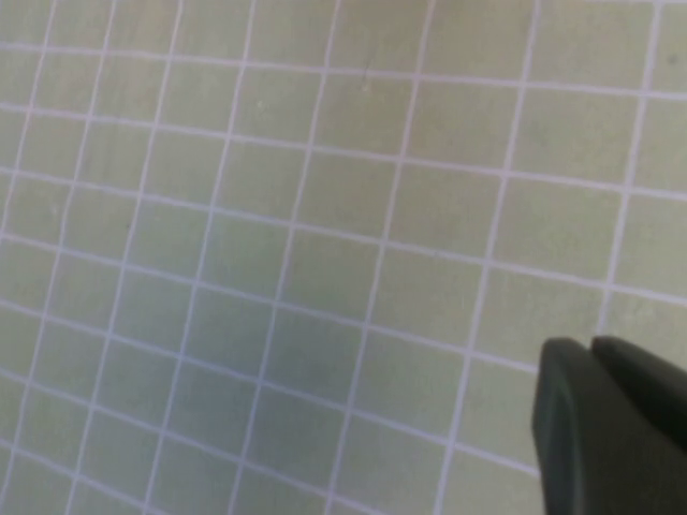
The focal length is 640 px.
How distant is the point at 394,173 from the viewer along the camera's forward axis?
0.302 meters

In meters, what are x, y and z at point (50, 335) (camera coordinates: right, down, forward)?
(-0.159, 0.040, 0.365)

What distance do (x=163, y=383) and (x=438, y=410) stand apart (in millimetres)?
143

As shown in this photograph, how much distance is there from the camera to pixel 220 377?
323mm

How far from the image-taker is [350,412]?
0.974 ft

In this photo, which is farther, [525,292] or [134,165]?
[134,165]

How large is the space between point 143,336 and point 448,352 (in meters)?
0.162

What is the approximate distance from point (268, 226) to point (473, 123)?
0.360 ft

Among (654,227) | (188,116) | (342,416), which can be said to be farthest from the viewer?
(188,116)

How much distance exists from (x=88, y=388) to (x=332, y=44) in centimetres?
22.2

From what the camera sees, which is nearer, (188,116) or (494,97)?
(494,97)

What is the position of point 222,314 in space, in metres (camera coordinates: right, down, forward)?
(-0.056, 0.025, 0.326)

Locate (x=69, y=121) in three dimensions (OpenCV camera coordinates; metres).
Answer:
(-0.153, -0.083, 0.376)

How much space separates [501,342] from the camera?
27.5 cm

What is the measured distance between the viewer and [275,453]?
308 mm

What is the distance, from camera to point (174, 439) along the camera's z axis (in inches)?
12.94

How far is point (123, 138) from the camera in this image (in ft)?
1.182

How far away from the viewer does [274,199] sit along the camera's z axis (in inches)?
12.70

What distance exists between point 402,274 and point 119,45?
21.3 centimetres

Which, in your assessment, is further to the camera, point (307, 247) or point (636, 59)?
point (307, 247)

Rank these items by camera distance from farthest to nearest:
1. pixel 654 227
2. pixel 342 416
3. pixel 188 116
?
pixel 188 116
pixel 342 416
pixel 654 227

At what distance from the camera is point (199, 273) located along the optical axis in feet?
1.095

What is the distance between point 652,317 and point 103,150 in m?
0.289
